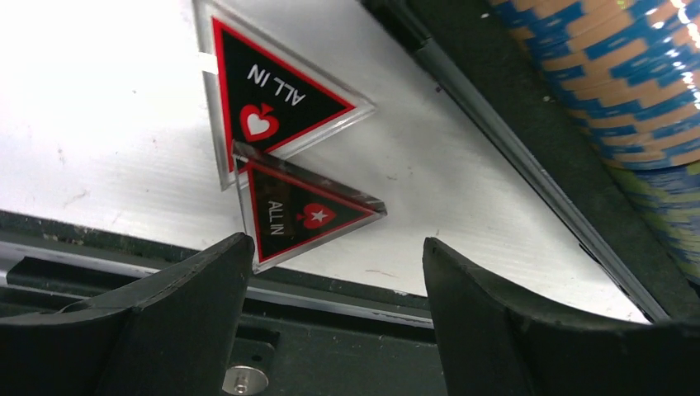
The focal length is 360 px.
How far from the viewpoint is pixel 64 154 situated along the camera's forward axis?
0.143 metres

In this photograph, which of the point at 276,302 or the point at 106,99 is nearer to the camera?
the point at 106,99

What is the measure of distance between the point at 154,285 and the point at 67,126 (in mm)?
93

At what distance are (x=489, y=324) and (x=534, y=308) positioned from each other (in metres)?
0.010

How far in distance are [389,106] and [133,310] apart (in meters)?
0.109

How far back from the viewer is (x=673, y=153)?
0.273 ft

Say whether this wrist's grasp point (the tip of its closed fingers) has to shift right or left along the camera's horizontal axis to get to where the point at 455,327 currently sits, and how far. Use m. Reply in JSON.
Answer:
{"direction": "right", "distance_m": 0.036}

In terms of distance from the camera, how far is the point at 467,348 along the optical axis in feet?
0.301

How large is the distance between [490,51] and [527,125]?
22 mm

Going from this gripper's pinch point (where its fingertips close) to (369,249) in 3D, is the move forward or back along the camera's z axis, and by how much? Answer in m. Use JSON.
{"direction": "forward", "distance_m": 0.029}

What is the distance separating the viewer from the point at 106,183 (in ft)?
0.495

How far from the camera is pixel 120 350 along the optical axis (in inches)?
2.55

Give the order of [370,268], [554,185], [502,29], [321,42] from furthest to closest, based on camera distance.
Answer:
1. [370,268]
2. [321,42]
3. [554,185]
4. [502,29]

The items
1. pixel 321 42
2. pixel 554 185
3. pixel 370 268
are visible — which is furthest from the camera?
pixel 370 268

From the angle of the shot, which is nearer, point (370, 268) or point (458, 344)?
point (458, 344)

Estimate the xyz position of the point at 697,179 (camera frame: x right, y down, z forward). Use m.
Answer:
(0.086, -0.006, 0.087)

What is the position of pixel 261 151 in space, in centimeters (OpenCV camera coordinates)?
(-3.5, -2.0, 14.2)

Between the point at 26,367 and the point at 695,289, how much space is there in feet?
0.619

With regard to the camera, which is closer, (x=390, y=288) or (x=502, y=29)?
(x=502, y=29)

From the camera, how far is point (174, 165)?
148 millimetres

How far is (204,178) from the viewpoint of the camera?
0.153 meters

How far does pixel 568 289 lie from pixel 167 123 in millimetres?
222

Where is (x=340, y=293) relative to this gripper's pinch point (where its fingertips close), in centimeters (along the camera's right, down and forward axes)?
(0.1, 3.4, 5.1)

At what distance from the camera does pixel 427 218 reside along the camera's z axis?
0.558 feet

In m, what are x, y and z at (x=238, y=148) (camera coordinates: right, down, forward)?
(-0.042, -0.021, 0.139)

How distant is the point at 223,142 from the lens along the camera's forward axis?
14.3 cm

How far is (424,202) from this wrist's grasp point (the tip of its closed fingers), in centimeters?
4.7
